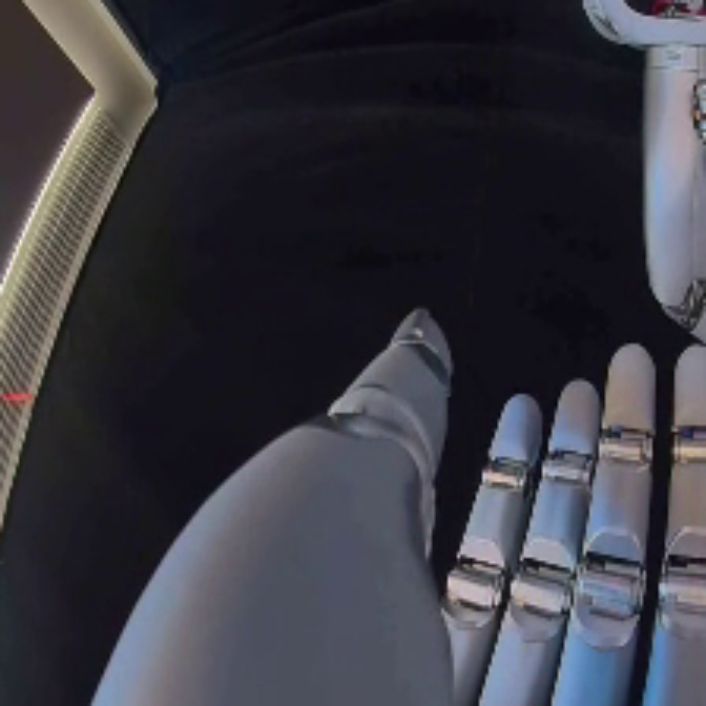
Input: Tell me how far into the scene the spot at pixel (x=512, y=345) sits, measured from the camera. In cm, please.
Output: Roughly 60.4 centimetres.
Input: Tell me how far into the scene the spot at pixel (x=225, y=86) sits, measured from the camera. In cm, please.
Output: Roughly 132.4 centimetres.
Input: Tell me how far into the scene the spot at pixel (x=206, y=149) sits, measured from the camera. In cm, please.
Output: Roughly 120.2 centimetres.
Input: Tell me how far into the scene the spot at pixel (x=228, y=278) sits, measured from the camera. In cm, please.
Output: Roughly 91.8 centimetres.
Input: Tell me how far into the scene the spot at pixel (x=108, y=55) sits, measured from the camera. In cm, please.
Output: Roughly 147.9 centimetres.
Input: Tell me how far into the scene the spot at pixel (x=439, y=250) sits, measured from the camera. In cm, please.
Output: Roughly 71.9 centimetres.
